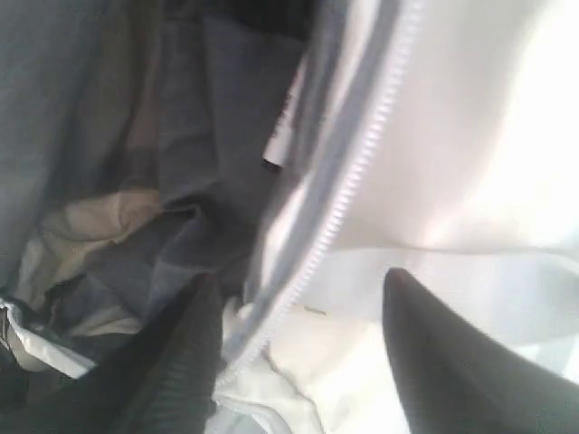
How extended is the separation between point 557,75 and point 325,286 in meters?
0.139

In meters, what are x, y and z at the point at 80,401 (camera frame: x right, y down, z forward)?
(-0.030, 0.030, 0.066)

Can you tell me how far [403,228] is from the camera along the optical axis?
0.208m

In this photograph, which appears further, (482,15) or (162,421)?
(482,15)

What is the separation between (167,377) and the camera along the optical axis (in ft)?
0.259

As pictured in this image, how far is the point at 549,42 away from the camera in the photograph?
0.159m

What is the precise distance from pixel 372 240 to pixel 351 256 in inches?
0.56

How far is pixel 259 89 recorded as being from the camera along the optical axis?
22.7 centimetres

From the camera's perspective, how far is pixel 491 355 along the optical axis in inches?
2.99

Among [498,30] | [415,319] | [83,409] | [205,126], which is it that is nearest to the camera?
[83,409]

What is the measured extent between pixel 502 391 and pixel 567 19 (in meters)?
0.143

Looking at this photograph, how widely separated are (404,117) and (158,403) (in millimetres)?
154

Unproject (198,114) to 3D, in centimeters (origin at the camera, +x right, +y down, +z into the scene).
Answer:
(-4.9, -4.6, 24.5)

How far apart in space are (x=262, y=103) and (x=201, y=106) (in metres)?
0.038

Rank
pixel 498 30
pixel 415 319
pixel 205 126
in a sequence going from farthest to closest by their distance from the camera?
pixel 205 126 > pixel 498 30 > pixel 415 319

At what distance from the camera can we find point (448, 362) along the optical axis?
0.075 meters

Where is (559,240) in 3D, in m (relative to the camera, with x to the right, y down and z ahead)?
(0.108, 0.017, 0.179)

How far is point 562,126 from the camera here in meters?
0.169

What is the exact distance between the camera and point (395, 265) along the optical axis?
213mm

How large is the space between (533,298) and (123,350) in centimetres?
16.8

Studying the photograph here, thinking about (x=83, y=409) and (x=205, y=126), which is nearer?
(x=83, y=409)

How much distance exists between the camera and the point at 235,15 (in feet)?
0.743
